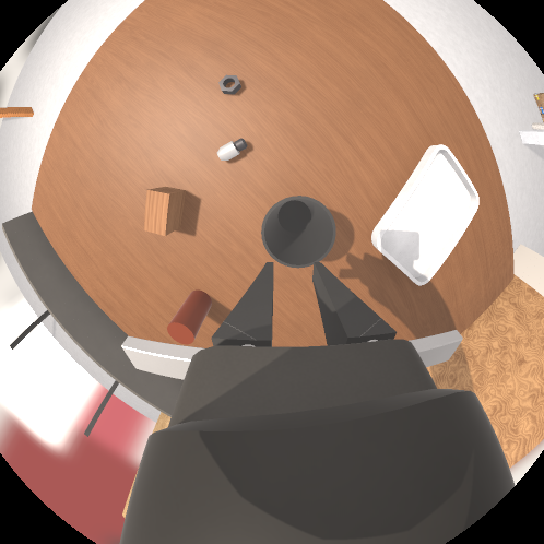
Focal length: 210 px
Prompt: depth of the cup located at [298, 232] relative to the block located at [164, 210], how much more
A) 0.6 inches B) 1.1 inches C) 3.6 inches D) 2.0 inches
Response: D)

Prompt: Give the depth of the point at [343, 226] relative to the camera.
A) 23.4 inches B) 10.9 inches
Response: B)

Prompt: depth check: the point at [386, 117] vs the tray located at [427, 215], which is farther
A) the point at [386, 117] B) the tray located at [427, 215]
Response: B)

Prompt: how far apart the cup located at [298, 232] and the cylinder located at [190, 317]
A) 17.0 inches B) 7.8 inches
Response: B)

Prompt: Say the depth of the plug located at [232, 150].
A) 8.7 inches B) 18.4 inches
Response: A)

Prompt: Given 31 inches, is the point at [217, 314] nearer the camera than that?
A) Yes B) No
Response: A)

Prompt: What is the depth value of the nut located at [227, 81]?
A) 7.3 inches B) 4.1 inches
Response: A)

